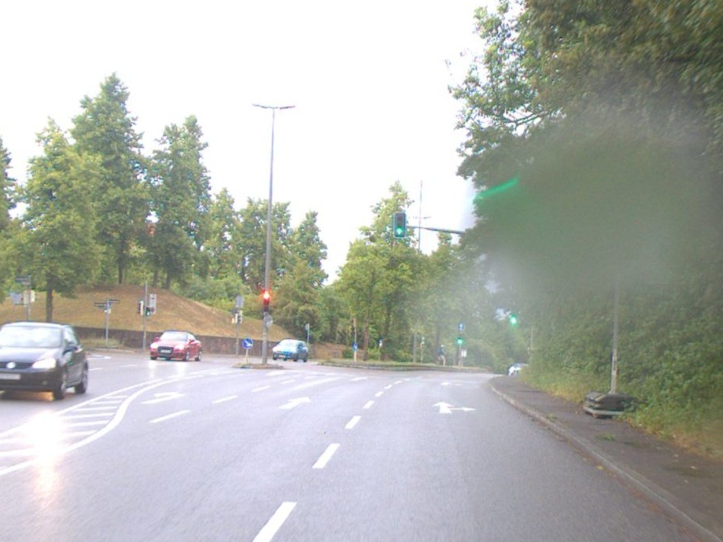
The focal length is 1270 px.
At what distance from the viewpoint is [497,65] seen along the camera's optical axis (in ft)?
68.4

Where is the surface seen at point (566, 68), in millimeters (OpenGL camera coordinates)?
(2753, 2610, -17073)

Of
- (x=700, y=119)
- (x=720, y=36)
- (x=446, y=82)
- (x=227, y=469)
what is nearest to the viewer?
(x=720, y=36)

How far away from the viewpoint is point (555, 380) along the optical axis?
34.6 metres

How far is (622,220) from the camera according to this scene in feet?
75.3

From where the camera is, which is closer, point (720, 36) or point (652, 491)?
point (720, 36)

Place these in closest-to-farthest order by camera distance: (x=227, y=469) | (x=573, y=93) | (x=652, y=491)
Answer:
(x=652, y=491) → (x=227, y=469) → (x=573, y=93)

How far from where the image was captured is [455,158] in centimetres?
4590

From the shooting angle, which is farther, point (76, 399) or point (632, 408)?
point (76, 399)

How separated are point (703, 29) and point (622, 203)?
13881 millimetres

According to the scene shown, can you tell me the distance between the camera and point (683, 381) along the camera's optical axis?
19816 millimetres

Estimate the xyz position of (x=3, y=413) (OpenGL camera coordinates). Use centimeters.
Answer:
(-571, -218, -2068)

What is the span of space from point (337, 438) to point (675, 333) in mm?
5786

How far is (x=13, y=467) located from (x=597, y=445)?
689 centimetres

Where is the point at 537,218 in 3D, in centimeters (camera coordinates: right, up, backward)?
(624, 179, -4471)

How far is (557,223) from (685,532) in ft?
97.7

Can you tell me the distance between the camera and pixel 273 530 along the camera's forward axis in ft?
30.7

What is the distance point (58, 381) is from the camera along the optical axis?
84.2 feet

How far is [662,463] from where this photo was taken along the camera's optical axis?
13.6 metres

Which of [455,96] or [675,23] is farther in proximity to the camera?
[455,96]

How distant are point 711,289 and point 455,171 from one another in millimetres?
29207

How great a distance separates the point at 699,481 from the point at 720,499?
4.94 ft

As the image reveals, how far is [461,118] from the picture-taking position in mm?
20712
